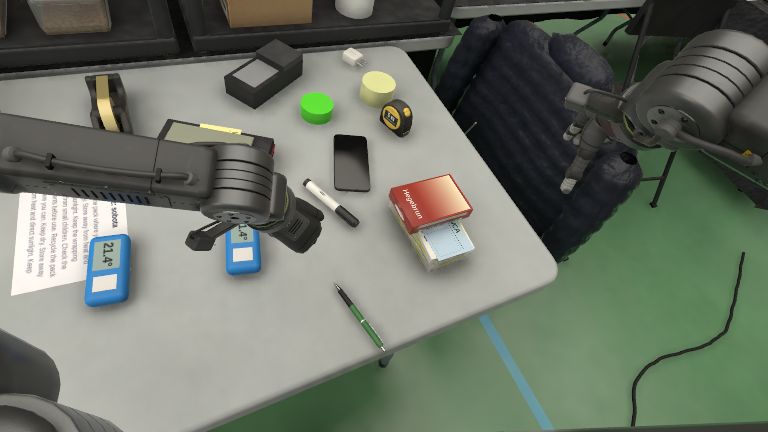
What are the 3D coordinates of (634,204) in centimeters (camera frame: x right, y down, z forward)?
(127.0, -5.8, 206.0)

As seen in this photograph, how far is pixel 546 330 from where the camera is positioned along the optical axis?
5.095ft

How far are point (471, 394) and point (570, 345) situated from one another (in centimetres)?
46.1

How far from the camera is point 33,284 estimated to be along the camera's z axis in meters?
0.594

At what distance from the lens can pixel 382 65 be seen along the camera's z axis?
106.8 cm

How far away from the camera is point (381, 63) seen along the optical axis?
1.072 meters

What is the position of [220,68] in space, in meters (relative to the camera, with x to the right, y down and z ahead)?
(-0.378, -0.341, 0.939)

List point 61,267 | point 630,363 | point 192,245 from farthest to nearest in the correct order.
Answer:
1. point 630,363
2. point 61,267
3. point 192,245

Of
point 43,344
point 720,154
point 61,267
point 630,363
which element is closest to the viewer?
point 720,154

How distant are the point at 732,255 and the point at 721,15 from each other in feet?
3.645

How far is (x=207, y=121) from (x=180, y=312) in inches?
16.28

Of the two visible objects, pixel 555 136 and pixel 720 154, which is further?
pixel 555 136

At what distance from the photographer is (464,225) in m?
0.815

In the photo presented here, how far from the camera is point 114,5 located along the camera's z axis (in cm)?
92.4

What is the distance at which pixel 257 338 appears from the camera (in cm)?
61.3

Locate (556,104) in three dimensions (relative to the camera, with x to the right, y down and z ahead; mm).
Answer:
(425, -275, 1000)

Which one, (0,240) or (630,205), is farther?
(630,205)

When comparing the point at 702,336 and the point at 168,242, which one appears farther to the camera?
the point at 702,336

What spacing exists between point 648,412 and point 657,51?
9.220 ft

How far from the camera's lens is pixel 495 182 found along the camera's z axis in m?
0.901

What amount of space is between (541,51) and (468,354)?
1000 mm

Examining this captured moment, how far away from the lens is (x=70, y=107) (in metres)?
0.792

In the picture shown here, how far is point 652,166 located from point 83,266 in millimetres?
2584
